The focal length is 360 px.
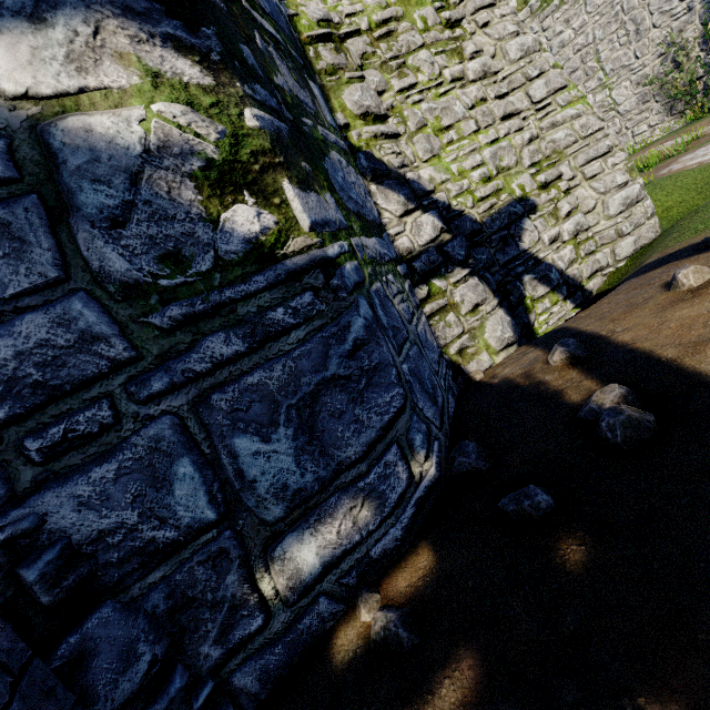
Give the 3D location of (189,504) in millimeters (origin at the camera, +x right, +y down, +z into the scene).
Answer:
(-775, 697, 1658)

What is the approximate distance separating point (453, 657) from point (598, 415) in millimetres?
1583

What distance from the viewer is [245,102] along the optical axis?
196 centimetres

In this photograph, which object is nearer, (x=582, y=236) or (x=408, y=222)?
(x=408, y=222)

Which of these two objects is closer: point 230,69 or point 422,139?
point 230,69

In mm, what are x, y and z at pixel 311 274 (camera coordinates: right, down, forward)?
(-252, -463, 2045)

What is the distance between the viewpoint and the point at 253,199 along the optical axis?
6.12ft

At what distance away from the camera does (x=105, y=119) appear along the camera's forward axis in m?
1.52

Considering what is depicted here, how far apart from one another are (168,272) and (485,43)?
7.13 metres

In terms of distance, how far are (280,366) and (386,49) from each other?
19.5ft

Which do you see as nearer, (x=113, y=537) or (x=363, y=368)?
(x=113, y=537)

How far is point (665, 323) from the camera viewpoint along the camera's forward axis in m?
2.91

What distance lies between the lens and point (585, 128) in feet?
19.5

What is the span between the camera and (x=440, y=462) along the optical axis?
2.70 meters

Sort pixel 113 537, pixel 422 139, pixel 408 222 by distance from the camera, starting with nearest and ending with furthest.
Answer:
pixel 113 537 → pixel 408 222 → pixel 422 139

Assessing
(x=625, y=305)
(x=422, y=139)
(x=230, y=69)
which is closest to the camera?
(x=230, y=69)

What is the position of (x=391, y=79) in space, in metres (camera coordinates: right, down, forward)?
(0.55, -4.17, 5.37)

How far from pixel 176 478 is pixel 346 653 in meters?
1.21

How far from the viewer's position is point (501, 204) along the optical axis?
221 inches

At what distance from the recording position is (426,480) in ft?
7.92

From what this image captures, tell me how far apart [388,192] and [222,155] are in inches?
137

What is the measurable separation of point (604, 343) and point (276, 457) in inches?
120

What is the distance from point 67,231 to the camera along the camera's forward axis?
1.47 meters
